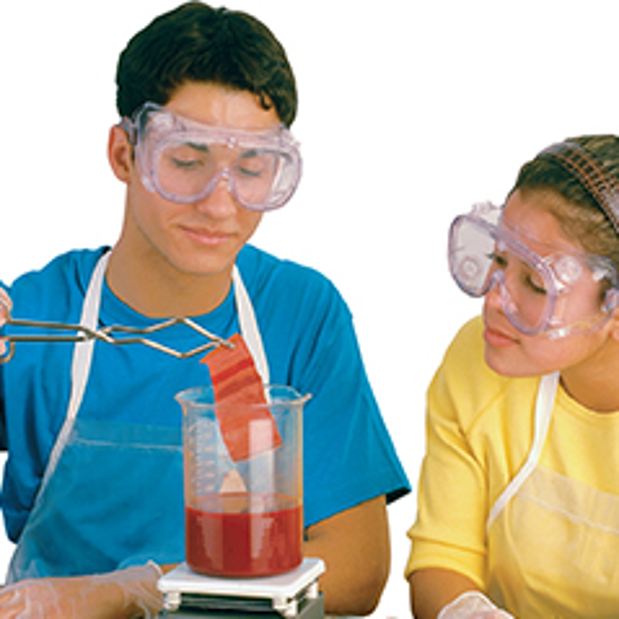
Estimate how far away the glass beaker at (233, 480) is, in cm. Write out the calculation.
Edges: (268, 386), (268, 577)
Actual size ≈ 33.3 cm
Size in the image = 577 - 386 = 191 px
Focal length ≈ 1300 px
Depth = focal length * actual size / size in the image = 1300 * 33.3 / 191 = 226.6 cm
